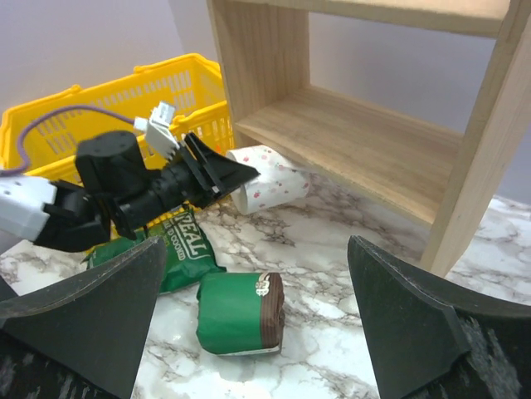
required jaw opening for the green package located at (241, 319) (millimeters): 117
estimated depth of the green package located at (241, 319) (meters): 0.437
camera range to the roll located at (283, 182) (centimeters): 53.7
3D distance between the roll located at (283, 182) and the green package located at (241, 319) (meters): 0.223
